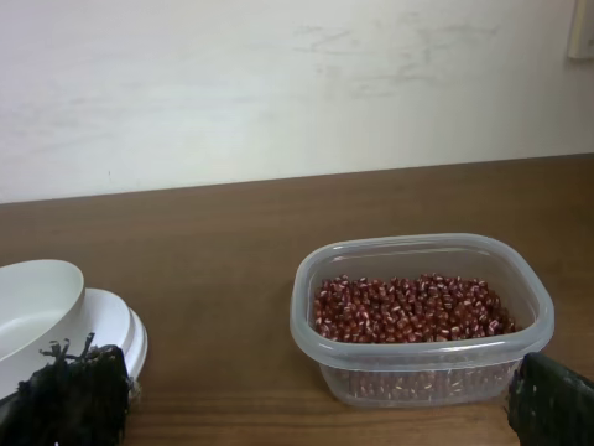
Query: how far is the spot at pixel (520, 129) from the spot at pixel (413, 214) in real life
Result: 23.9 centimeters
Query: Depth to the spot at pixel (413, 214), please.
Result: 48.6 centimeters
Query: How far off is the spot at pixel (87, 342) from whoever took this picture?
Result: 30.3 centimeters
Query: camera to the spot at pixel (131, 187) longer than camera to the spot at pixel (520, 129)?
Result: yes
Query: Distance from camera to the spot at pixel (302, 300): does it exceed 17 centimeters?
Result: yes
